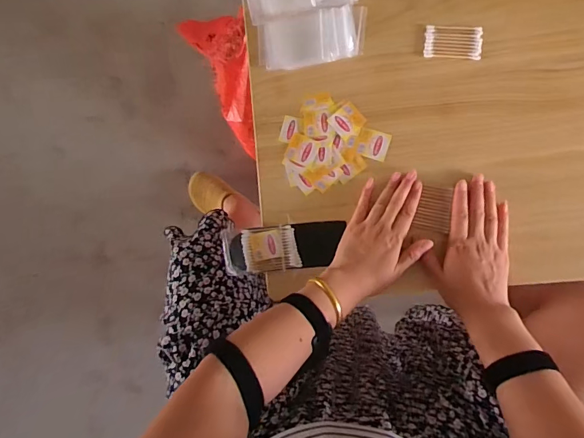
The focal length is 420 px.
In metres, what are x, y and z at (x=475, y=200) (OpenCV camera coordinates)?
(0.236, -0.023, 0.536)

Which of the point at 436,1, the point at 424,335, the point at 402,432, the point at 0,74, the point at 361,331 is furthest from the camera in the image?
the point at 0,74

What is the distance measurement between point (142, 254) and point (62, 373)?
0.353m

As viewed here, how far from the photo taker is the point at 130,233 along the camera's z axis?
1184mm

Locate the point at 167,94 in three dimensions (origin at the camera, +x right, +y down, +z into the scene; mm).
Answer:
(-361, -364, 1216)

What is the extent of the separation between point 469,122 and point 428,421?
394 mm

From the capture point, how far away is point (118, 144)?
49.33 inches

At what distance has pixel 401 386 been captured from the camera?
0.608 metres

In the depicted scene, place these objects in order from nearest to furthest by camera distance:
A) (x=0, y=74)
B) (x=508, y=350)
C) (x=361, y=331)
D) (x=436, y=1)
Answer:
(x=508, y=350) < (x=436, y=1) < (x=361, y=331) < (x=0, y=74)

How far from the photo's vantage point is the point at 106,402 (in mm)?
1095

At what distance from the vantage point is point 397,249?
53.3 cm

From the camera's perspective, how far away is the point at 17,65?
112.1cm

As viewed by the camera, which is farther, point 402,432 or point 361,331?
point 361,331

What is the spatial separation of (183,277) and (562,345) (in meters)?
0.507

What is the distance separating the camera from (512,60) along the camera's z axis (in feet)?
1.805

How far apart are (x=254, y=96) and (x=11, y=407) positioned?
3.172 ft

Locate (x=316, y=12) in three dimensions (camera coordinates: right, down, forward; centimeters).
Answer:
(3.4, -28.4, 57.5)

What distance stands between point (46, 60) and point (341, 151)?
994 millimetres

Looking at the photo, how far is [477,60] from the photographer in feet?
1.846

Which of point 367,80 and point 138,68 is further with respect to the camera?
point 138,68

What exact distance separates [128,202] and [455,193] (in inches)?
38.71

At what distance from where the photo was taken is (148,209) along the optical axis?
121.8 centimetres
